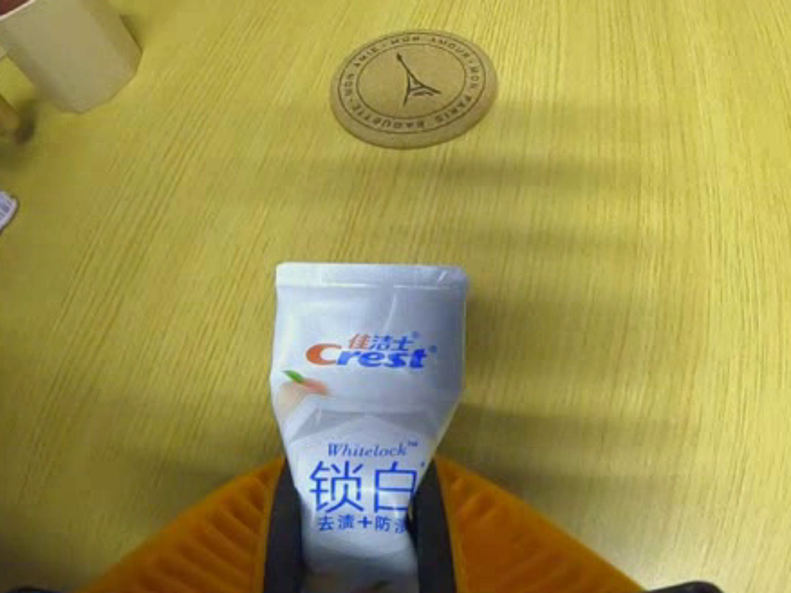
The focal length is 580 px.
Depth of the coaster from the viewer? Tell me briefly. 32.3 cm from the camera.
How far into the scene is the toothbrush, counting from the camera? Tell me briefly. Somewhere near 32.2 cm.
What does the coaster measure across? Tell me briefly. I'd put it at 9.3 cm.
